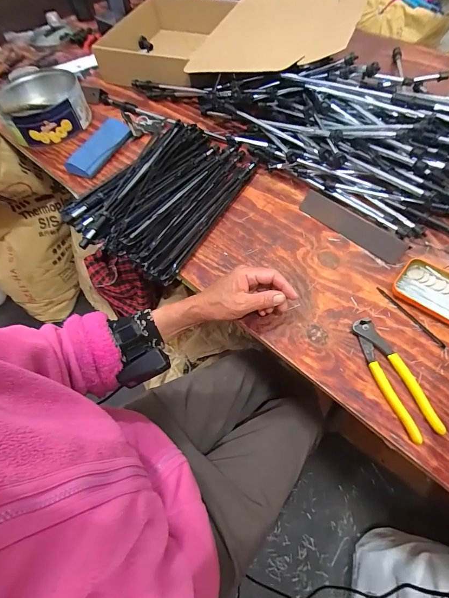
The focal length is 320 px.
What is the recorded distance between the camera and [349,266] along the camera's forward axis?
51.6cm

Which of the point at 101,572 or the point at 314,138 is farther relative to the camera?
the point at 314,138

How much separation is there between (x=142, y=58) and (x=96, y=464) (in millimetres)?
947

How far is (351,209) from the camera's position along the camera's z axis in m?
0.57

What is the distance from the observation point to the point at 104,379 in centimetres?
42.4

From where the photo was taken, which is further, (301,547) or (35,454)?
(301,547)

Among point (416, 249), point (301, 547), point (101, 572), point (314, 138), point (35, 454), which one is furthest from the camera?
point (301, 547)

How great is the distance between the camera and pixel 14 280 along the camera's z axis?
4.443 feet

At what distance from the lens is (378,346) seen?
0.43 m

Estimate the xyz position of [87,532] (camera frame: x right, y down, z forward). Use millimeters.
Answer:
(-87, 150, 199)

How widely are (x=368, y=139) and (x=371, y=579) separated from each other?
1.03m

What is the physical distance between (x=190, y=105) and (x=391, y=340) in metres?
0.73

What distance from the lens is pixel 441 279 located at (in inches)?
19.10

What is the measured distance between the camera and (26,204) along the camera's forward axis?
3.861ft

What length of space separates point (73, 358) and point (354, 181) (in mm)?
558

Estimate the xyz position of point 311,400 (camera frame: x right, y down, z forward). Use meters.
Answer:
(0.208, 0.241, 0.738)

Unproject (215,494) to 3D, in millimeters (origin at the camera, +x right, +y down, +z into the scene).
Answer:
(-16, 338, 531)

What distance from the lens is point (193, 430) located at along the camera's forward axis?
61.5 centimetres

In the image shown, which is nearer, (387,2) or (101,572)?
(101,572)

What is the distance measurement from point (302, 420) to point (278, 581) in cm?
65.8

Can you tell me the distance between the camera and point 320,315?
47.5cm

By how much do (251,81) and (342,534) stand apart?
125.5cm

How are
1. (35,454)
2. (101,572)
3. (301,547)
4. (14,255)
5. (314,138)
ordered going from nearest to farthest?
1. (101,572)
2. (35,454)
3. (314,138)
4. (301,547)
5. (14,255)
